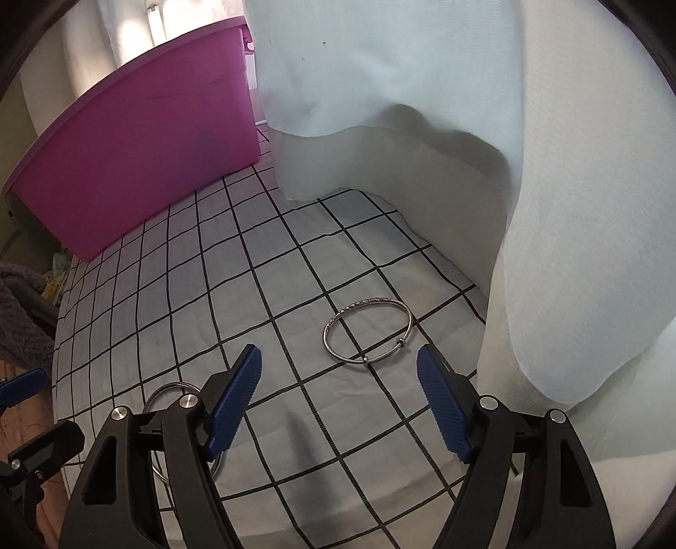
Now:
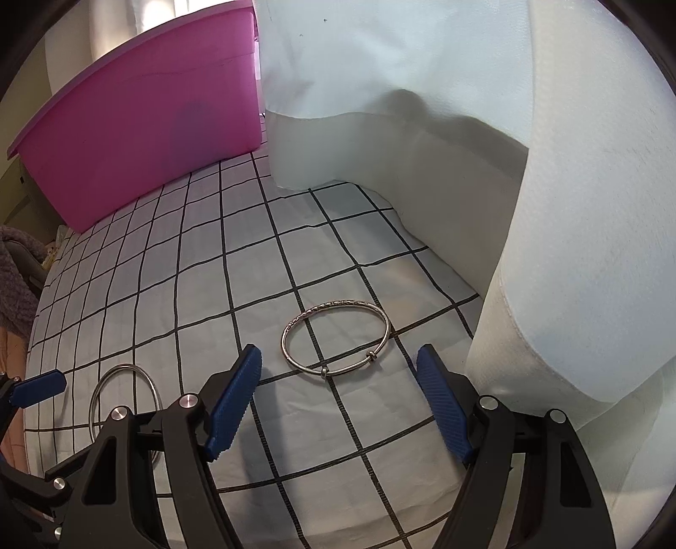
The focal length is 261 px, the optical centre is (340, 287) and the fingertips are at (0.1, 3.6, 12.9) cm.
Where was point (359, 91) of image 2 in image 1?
[360, 107]
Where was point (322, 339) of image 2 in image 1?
[357, 333]
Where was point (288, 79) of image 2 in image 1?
[292, 100]
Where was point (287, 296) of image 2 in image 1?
[320, 300]
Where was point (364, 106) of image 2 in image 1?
[366, 120]
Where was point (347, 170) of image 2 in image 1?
[352, 179]
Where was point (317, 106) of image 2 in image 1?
[322, 124]
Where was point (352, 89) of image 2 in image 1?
[353, 106]
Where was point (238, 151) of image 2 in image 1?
[240, 166]
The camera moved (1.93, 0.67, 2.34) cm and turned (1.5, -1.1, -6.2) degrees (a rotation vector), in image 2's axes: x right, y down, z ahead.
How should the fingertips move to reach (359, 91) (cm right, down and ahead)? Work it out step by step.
Match in image 1: (360, 107)
Lens distortion: too large to triangulate
Depth: about 14.3 cm
Right of the camera: about 1.3 cm
Down from the camera: about -13.7 cm
From the fingertips = (right, down, depth) - fingertips = (1.3, -13.7, 14.3) - (0.1, 3.6, 12.9) = (1.2, -17.3, 1.4) cm
Between the fingers? no
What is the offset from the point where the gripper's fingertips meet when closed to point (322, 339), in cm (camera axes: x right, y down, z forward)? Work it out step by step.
Match in image 1: (357, 333)
Lens distortion: small
Corrected for the turn = (357, 333) rotated by (-1.5, 1.1, 6.2) degrees = (357, 342)
Disparity in x = 357 - 322 = 35 px
Pixels from centre = 357 - 340 = 17 px
Depth = (focal length * move right - pixels from centre * move ahead) / disparity = (261 * 1.93 - 17 * 2.34) / 35 = (503.73 - 39.78) / 35 = 463.95 / 35 = 13.3 cm
Right of the camera = (x - centre x) * depth / focal length = (322 - 340) * 13.3 / 261 = -0.9 cm
Down from the camera = (y - centre y) * depth / focal length = (339 - 287) * 13.3 / 261 = 2.6 cm
From the fingertips = (right, down, depth) - fingertips = (-0.9, 2.6, 13.3) - (0.1, 3.6, 12.9) = (-1.0, -1.0, 0.4) cm
Between the fingers? maybe
